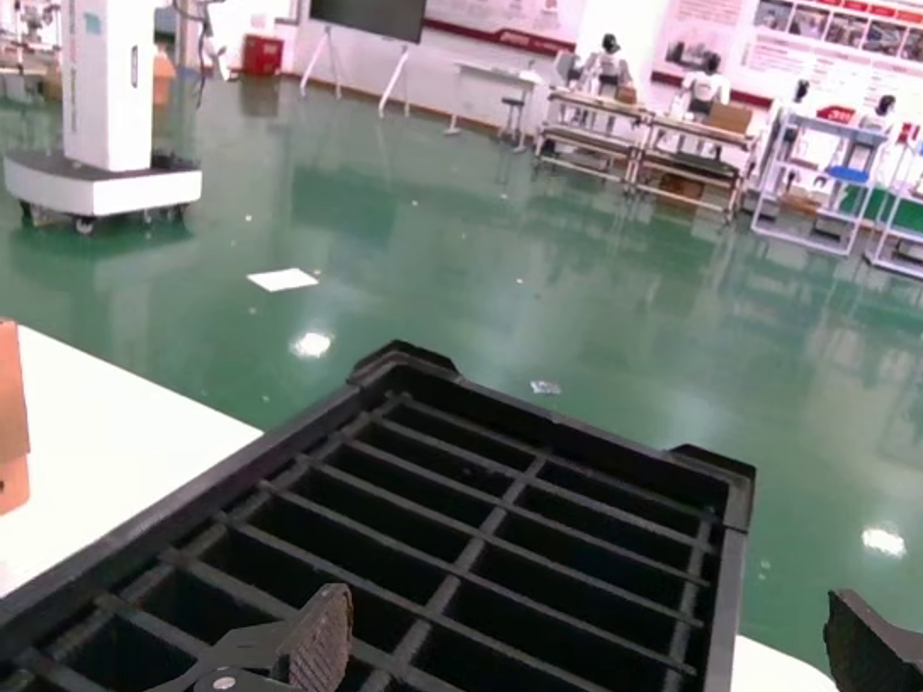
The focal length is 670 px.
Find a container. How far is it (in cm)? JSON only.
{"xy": [512, 521], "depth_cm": 47.3}
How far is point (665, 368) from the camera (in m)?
2.869
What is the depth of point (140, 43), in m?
2.777
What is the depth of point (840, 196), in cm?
575.2
